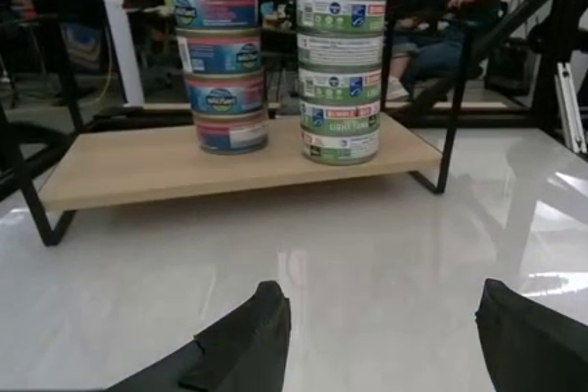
Q: Would a 3.1 inches slot accommodate the green-labelled tin near column 335, row 85 widthwise?
A: yes
Q: Guess how far the green-labelled tin near column 335, row 85 is from the lens. Answer in inches.
A: ~16.8 inches
Q: What is the longest dimension of the green-labelled tin near column 335, row 85, in inches?
A: ~3.2 inches
